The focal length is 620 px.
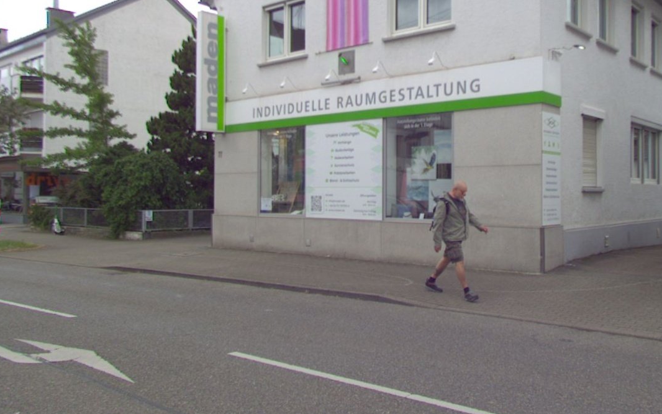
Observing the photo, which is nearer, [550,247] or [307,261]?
[550,247]

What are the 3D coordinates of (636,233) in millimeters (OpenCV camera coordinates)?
(7295, 606, 14356)

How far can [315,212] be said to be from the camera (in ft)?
48.1

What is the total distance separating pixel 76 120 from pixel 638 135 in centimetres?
2258

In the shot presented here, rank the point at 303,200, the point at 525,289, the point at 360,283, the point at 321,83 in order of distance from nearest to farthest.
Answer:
1. the point at 525,289
2. the point at 360,283
3. the point at 321,83
4. the point at 303,200

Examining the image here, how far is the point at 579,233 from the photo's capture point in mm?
11795

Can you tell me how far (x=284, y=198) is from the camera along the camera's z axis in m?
16.3

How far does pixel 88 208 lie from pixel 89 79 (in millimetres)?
5712

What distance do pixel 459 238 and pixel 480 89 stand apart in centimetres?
360

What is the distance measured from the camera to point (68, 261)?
1603 cm

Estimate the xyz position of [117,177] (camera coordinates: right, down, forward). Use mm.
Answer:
(-7162, -991, 21470)

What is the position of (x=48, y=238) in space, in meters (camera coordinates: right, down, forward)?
(-10.25, 1.08, 23.45)

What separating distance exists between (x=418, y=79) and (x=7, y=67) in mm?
30515

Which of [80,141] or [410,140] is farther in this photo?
[80,141]

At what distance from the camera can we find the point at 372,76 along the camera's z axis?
13.5 metres

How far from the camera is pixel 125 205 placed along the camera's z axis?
20.5 m

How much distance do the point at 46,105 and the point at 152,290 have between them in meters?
24.0

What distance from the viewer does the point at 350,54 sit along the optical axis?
13868 mm

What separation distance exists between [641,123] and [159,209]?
15.0 meters

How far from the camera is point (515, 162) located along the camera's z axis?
1111cm

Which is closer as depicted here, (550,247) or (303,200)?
(550,247)

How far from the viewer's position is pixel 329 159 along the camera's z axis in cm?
1433

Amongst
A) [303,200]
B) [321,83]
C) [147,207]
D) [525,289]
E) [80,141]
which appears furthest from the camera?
[80,141]
